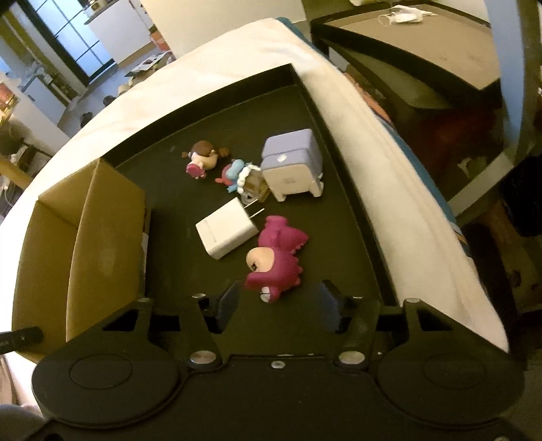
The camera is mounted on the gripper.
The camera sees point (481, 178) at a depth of 37.6 centimetres.
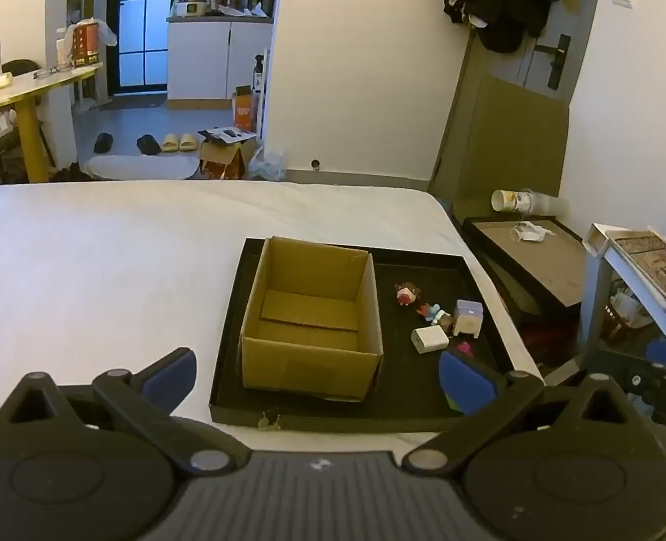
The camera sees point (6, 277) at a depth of 47.8 centimetres.
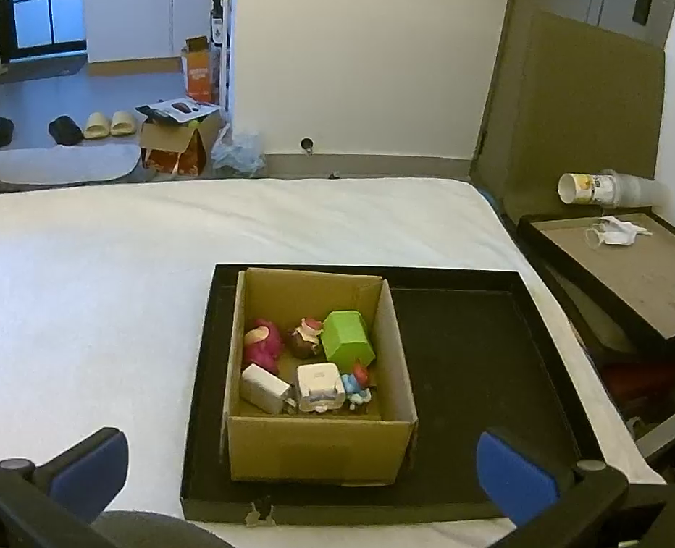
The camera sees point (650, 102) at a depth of 100.0 centimetres.
